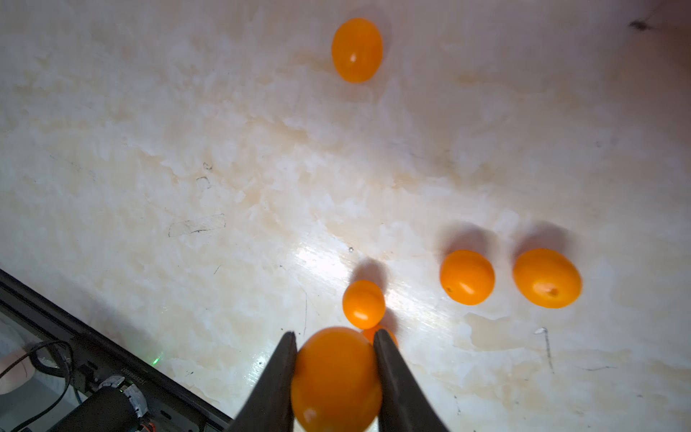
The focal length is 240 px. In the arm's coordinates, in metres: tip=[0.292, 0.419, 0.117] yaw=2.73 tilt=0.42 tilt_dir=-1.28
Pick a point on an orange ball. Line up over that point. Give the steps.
Orange ball: at (337, 377)
Where the gripper would land: (333, 344)
Offset right in the picture ≈ 0.006 m
Offset up in the picture ≈ 0.003 m
Picture right, in the arm's axes = (cos(yaw), sin(yaw)) = (cos(2.73), sin(2.73)) = (-0.916, 0.400)
Picture up, in the arm's axes = (-sin(yaw), cos(yaw)) = (-0.400, -0.916)
Move = offset right * picture right + offset up * picture up = 0.006 * (-0.916, 0.400) + 0.003 * (-0.400, -0.916) = (-0.007, 0.000) m
New position = tip + move = (0.292, 0.419) + (-0.007, 0.000) = (0.285, 0.419) m
Distance to move = sqrt((-0.007)^2 + 0.000^2) = 0.007 m
Lined up already (within 0.02 m)? 0.007 < 0.02, so yes
